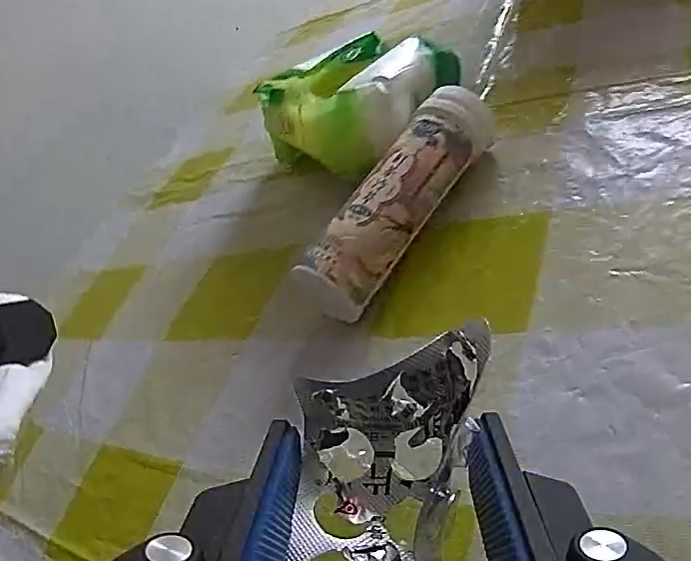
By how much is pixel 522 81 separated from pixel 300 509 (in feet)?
0.805

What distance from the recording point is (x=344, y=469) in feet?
0.398

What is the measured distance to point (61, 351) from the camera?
0.324 metres

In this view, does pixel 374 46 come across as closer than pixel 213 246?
No

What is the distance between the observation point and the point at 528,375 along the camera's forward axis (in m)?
0.167

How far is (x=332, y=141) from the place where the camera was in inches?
9.99

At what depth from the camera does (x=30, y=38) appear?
1.921ft

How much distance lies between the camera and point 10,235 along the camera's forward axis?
57.6 centimetres

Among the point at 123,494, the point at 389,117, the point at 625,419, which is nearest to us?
the point at 625,419

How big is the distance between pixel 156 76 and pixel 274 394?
0.635 m

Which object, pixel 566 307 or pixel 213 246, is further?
pixel 213 246

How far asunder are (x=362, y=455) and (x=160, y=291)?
21.7 cm

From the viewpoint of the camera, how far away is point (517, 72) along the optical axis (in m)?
0.298

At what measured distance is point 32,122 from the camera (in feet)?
1.954

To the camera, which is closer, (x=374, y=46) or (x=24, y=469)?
(x=24, y=469)

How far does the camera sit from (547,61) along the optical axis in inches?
11.55

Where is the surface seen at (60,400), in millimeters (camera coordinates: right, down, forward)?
(-147, 61, 288)

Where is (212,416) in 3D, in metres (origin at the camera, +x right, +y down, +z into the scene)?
(-0.050, 0.051, 0.222)

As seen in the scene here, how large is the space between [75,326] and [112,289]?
0.032m

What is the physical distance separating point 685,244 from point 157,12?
2.434 ft

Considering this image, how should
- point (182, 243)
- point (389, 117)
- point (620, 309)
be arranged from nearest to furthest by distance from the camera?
point (620, 309)
point (389, 117)
point (182, 243)

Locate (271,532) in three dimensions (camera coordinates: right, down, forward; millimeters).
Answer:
(-13, 41, 94)

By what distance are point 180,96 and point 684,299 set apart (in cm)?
72.3
